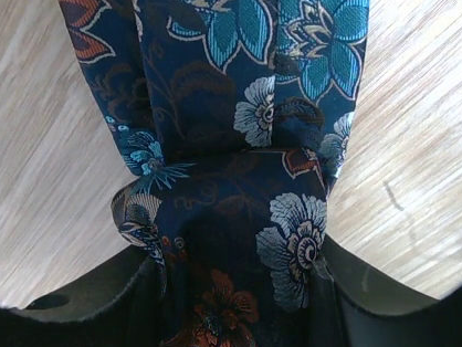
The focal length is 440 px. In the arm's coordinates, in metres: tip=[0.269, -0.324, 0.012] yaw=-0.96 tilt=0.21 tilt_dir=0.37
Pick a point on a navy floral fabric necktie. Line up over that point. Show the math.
Navy floral fabric necktie: at (214, 0)
Spot straight below the gripper: (236, 204)
Gap right in the picture ~ -0.005 m
Gap up in the picture ~ 0.072 m
Picture right, in the arm's axes = (cos(yaw), sin(yaw)) = (cos(-0.96), sin(-0.96)) = (0.574, -0.819)
Picture up, in the arm's axes = (-sin(yaw), cos(yaw)) = (0.819, 0.574)
Move = gap right * picture right + gap up * picture up = -0.005 * (0.574, -0.819) + 0.072 * (0.819, 0.574) = (0.056, 0.045) m
Goal = tip + move = (0.269, -0.324) + (0.056, 0.045) = (0.325, -0.279) m
Distance to move = sqrt(0.056**2 + 0.045**2) = 0.072 m
Already lined up (within 0.02 m)? 0.072 >= 0.02, so no
